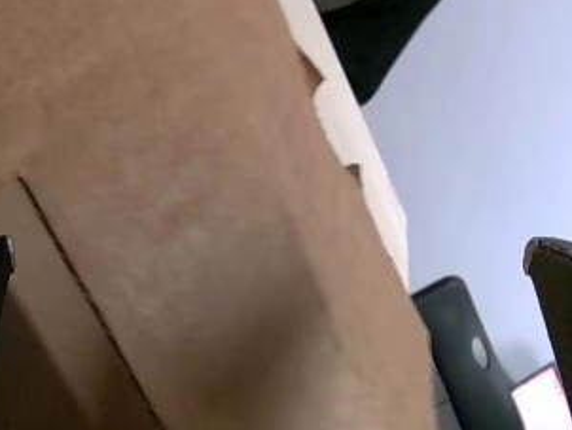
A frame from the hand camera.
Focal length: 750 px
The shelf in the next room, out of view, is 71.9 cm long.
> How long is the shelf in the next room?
The shelf in the next room is 71.9 cm long.
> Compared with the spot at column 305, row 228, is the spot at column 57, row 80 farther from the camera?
No.
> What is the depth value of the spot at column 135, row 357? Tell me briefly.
Around 0.081 m.
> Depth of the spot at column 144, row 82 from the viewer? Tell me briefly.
Looks like 0.089 m.
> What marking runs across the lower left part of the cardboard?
A thin dark line
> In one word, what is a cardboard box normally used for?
Storage
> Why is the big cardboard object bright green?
It's brown, not green.
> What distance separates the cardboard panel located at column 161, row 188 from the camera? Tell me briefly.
Close to 0.088 m.
